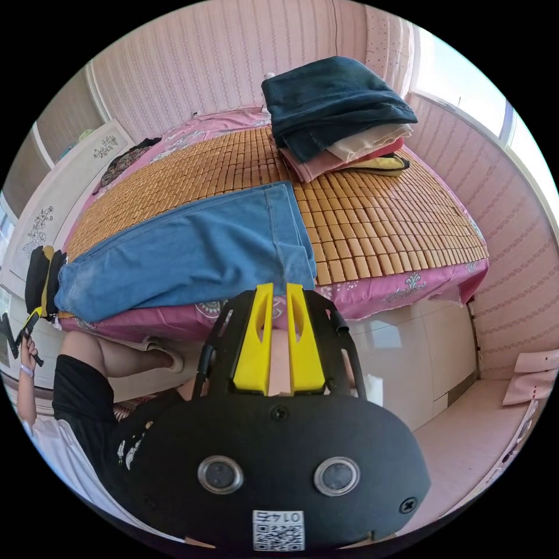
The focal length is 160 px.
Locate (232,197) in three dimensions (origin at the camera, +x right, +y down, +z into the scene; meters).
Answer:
(-0.112, -0.216, 0.364)

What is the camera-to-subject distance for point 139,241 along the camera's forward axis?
343mm

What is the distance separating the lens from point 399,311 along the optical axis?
2.429 feet

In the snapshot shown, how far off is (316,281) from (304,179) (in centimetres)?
25.0

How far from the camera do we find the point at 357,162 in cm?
34.2

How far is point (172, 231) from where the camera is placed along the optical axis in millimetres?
339

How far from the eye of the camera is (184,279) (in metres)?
0.288

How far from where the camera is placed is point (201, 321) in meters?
0.299

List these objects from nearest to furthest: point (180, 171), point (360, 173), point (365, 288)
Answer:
point (365, 288), point (360, 173), point (180, 171)

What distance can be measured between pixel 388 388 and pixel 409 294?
59.3cm

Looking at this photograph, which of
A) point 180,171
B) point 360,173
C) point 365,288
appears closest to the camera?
point 365,288

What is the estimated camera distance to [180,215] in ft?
1.177

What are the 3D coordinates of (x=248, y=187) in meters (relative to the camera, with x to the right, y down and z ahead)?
(-0.077, -0.256, 0.385)

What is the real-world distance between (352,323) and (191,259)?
2.470ft

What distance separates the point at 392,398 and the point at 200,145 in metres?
1.587

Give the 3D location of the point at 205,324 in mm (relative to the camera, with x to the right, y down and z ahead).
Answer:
(-145, 79, 303)

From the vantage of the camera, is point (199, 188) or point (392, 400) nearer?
point (199, 188)

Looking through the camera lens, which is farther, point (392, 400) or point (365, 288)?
point (392, 400)

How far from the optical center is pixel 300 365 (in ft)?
0.211

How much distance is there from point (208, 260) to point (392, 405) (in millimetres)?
994

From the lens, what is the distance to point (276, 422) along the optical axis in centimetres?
4.2

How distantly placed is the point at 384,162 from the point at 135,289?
0.735 meters

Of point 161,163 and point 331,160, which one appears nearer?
point 331,160
